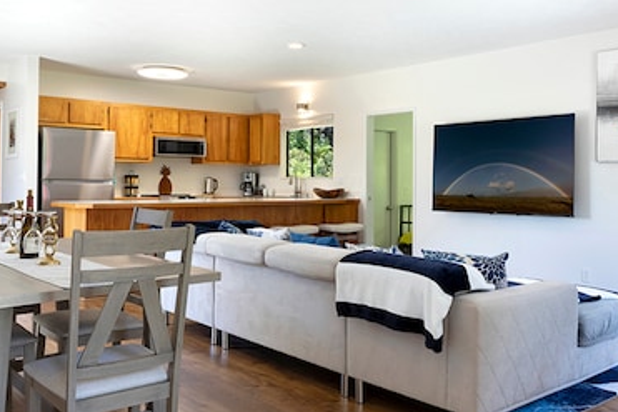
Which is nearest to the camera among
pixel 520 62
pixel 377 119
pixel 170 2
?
pixel 170 2

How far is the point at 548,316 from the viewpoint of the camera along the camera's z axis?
306cm

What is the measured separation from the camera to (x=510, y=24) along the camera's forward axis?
5146 mm

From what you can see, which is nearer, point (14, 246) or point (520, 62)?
point (14, 246)

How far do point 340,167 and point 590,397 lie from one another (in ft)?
16.7

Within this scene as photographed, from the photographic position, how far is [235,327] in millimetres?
4249

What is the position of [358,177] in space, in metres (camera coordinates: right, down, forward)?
(0.63, -0.36, 7.89)

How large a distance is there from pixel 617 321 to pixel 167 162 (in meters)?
6.76

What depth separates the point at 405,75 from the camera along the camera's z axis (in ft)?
23.6

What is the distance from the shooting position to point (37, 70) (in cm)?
686

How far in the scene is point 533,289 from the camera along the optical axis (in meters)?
3.04

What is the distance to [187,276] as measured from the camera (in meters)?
2.43

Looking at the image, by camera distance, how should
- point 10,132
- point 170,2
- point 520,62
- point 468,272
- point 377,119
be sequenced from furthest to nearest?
point 377,119, point 10,132, point 520,62, point 170,2, point 468,272

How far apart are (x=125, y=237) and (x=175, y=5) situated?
3026 mm

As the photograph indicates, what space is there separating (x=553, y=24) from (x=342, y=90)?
3354 millimetres

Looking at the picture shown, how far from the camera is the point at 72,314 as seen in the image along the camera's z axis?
2151 mm

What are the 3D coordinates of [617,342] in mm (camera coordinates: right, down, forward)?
(1796, 794, 3673)

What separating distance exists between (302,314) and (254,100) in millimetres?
6466

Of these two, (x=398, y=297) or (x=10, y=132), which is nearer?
(x=398, y=297)

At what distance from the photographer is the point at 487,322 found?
9.07 ft

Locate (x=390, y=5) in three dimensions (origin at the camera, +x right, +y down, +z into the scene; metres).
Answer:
(0.61, -1.49, 4.65)

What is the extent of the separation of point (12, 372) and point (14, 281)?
0.69 meters

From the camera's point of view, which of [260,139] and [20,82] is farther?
[260,139]
